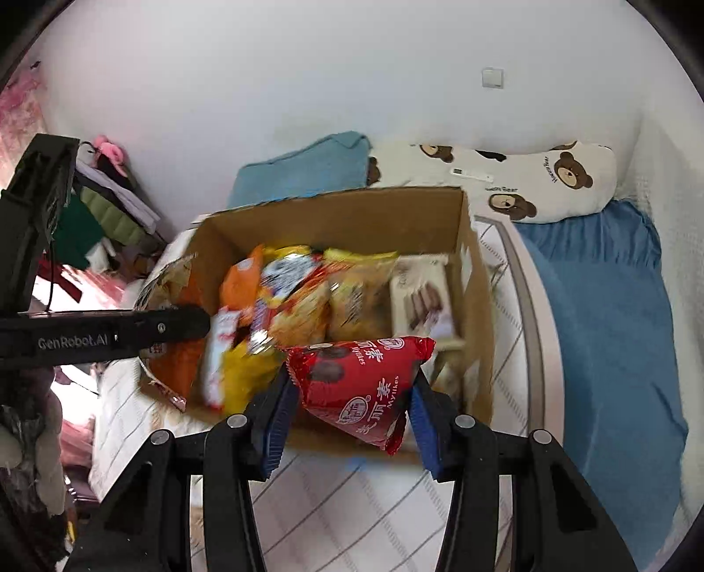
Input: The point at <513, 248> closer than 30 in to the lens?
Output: Yes
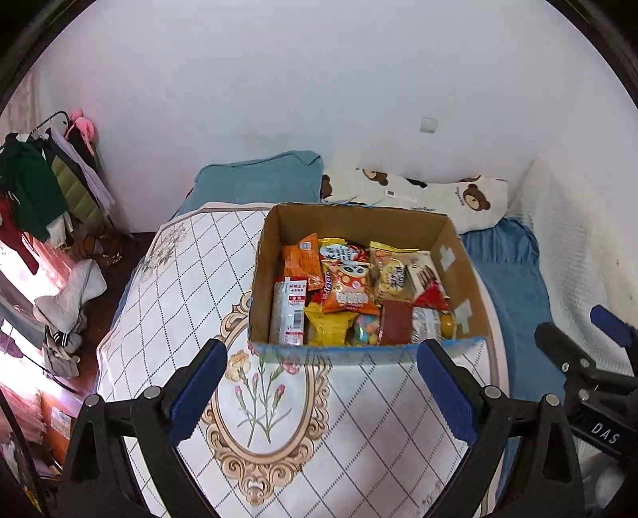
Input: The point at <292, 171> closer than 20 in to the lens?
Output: No
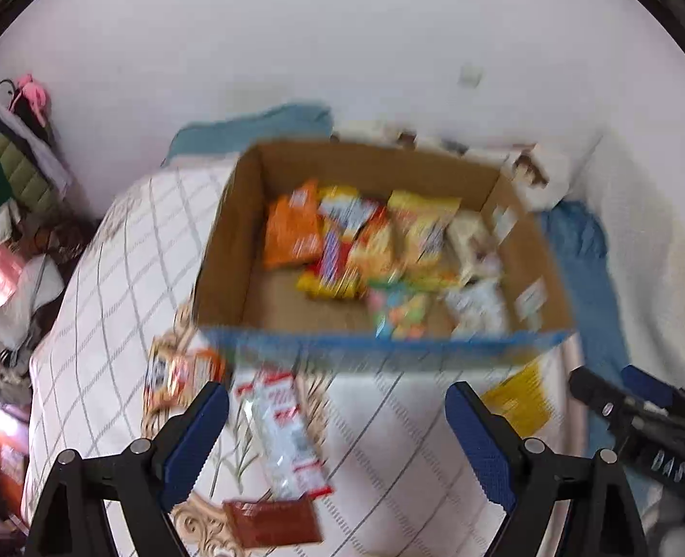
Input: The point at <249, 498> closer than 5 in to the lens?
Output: No
